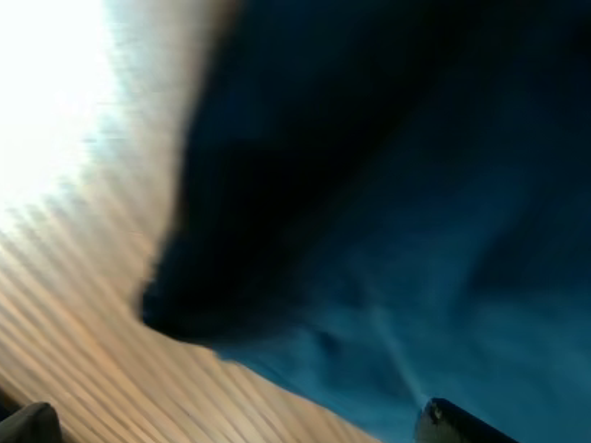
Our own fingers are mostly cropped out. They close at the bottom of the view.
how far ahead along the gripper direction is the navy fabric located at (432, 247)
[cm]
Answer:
Along where the gripper points, the separation between its tips and the navy fabric located at (432, 247) is 3.9 centimetres.
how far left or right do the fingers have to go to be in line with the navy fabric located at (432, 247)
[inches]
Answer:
Measured left/right from the fingertips, the navy fabric located at (432, 247) sits 2.0 inches right.
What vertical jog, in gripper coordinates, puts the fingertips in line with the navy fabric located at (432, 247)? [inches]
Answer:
The TCP, moving up or down in the tool frame to center on the navy fabric located at (432, 247), needs to go 0.9 inches up.
